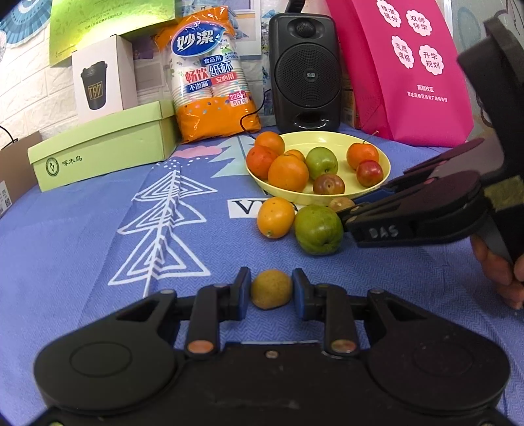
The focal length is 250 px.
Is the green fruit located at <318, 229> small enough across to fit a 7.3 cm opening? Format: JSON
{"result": true}
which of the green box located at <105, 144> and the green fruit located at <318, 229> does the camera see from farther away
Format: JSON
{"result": "green box"}
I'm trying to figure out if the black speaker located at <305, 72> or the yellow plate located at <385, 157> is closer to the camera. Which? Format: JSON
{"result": "yellow plate"}
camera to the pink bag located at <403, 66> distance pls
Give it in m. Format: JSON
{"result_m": 0.354}
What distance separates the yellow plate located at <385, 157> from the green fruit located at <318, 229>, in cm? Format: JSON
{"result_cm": 19.3}
